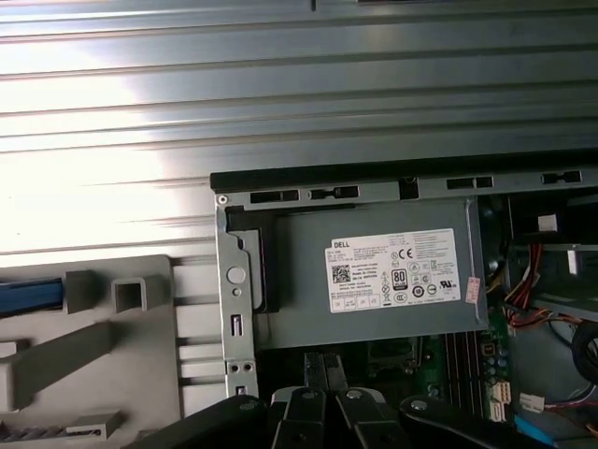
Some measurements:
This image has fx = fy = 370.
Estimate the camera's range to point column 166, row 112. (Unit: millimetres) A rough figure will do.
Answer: 377
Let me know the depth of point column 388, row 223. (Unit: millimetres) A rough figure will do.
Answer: 217
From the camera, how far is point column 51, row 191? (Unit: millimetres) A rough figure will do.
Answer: 370
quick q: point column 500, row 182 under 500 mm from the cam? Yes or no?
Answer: Yes
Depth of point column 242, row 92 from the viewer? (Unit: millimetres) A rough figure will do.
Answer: 381
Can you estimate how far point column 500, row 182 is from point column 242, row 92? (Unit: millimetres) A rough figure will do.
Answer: 269
